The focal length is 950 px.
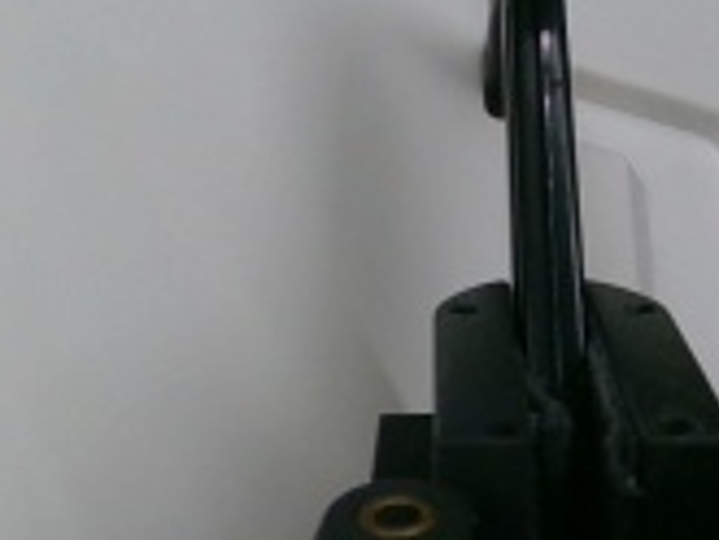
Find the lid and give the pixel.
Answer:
(198, 276)

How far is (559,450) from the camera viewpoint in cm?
8.7

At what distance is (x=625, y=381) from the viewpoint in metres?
0.08

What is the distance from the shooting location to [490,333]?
0.310ft

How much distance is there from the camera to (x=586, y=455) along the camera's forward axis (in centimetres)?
8.6

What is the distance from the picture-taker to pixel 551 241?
0.10m
